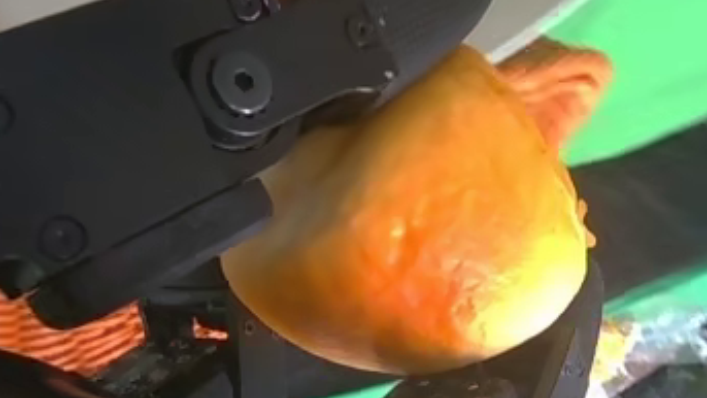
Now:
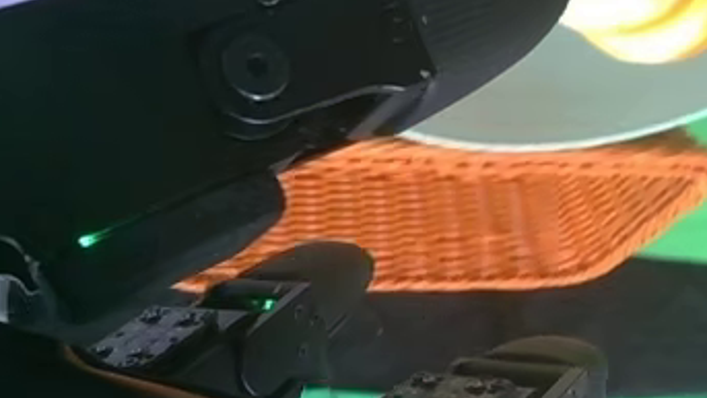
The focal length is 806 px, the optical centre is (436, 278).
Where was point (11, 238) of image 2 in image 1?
on the gripper
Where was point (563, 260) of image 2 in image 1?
hidden
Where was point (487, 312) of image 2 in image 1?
hidden
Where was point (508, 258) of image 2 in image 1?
hidden
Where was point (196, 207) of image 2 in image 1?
on the gripper
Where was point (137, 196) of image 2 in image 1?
on the gripper
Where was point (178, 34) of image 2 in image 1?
on the gripper
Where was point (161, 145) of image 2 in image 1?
on the gripper
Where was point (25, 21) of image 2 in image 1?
on the gripper
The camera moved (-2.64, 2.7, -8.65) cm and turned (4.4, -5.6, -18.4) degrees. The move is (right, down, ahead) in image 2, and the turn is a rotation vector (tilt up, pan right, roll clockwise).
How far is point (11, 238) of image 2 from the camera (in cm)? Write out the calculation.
In image 1: it moves with the camera, so can't triangulate
Estimated depth ≈ 6.7 cm
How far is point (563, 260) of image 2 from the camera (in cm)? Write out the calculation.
In image 1: hidden, so can't triangulate
Estimated depth ≈ 53.6 cm
